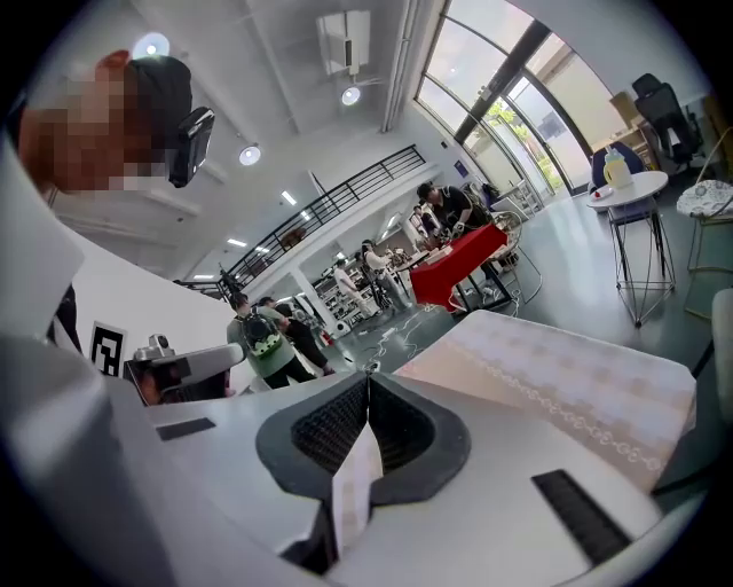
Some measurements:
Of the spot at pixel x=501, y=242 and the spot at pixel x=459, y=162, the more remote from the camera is the spot at pixel x=459, y=162.
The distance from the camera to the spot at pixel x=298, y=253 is 4.6 m.
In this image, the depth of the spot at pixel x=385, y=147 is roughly 4.6 m.
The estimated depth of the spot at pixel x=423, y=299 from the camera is 1.8 m.
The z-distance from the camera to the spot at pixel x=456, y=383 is 0.4 m.
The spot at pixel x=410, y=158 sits 4.5 m from the camera.
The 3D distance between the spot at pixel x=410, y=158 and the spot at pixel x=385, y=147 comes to 0.9 m.
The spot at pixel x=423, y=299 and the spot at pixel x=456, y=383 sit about 1.5 m from each other.
